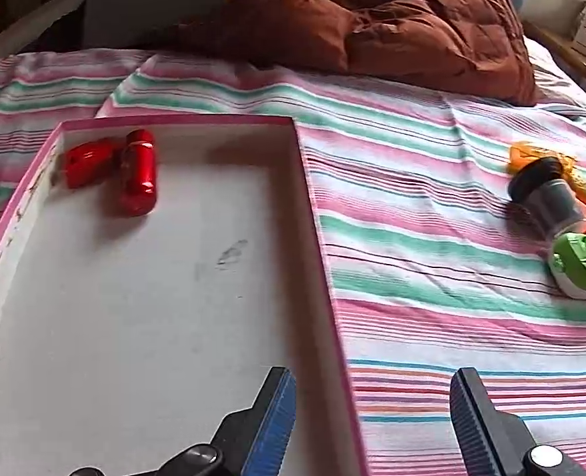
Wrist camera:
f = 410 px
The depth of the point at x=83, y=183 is 10.5 in.
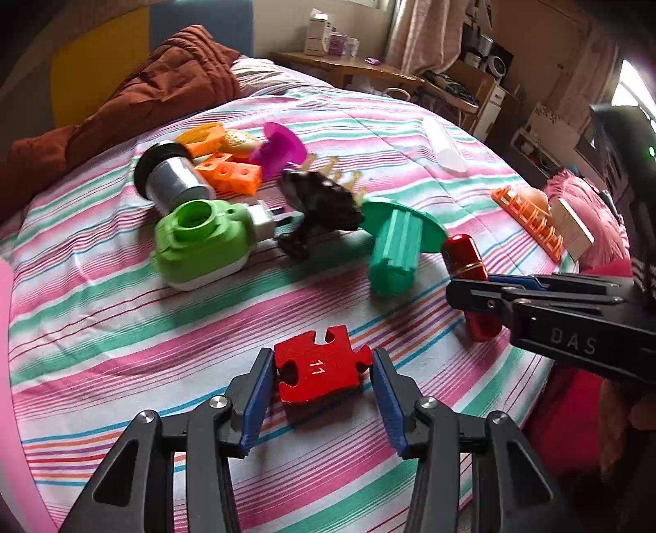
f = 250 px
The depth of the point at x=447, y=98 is 42.2 in.
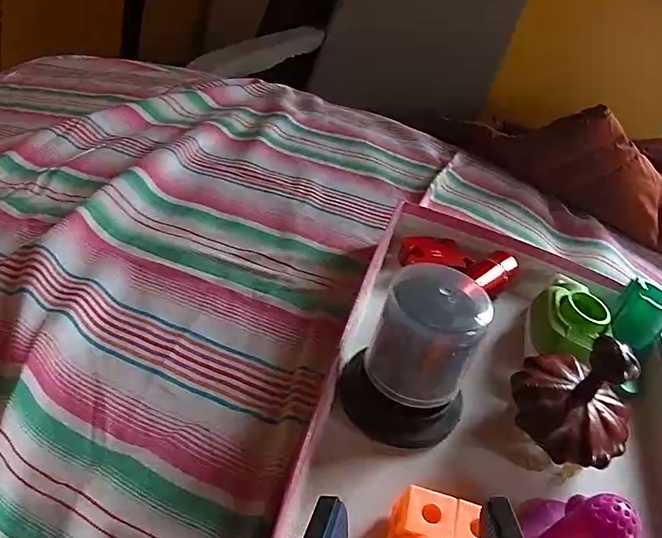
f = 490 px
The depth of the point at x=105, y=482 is 6.5 in.
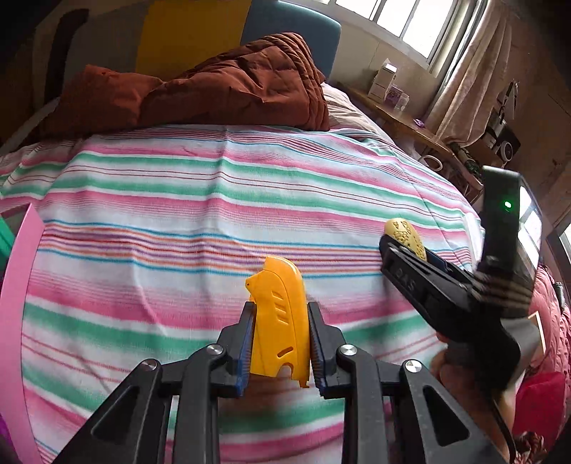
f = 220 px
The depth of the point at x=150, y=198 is 6.5 in.
